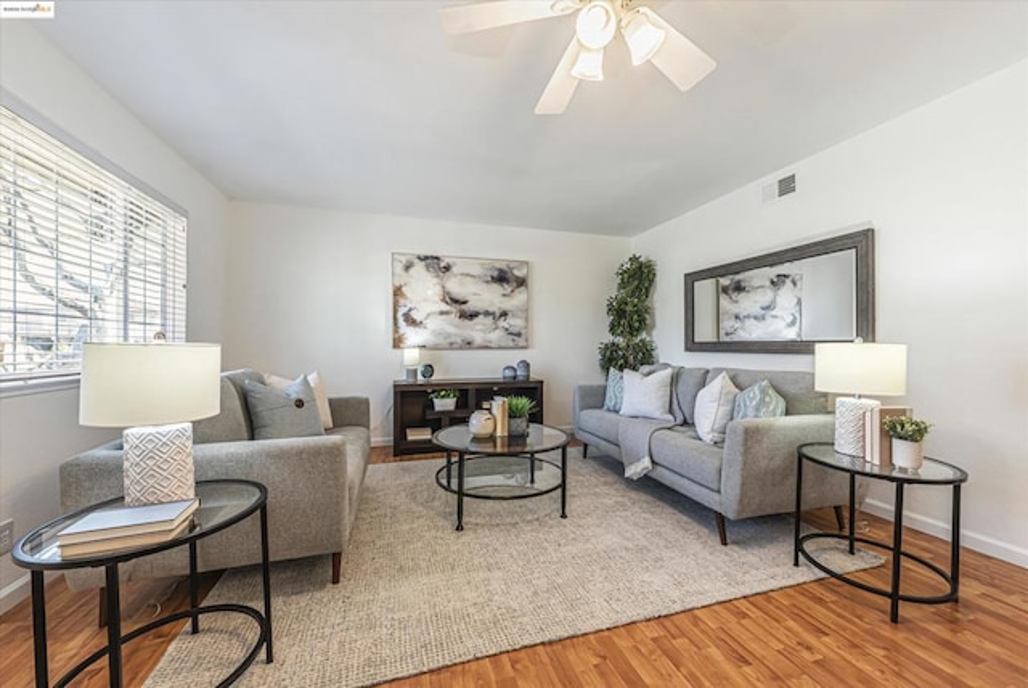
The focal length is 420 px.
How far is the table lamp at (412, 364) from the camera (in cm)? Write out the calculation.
Edges: (411, 347), (411, 381)
Real size ≈ 34.2 cm
Apparent size = 381 − 347 = 34 px
Depth = focal length × real size ÷ apparent size = 420 × 34.2 ÷ 34 = 422.5 cm
